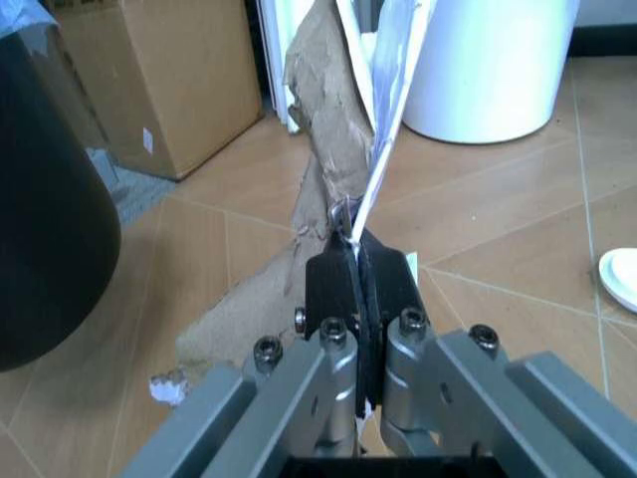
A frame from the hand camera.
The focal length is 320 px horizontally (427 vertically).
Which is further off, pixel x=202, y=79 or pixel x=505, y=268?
Pixel x=202, y=79.
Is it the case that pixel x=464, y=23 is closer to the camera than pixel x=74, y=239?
No.
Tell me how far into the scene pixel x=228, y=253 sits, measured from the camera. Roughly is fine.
~576 millimetres.
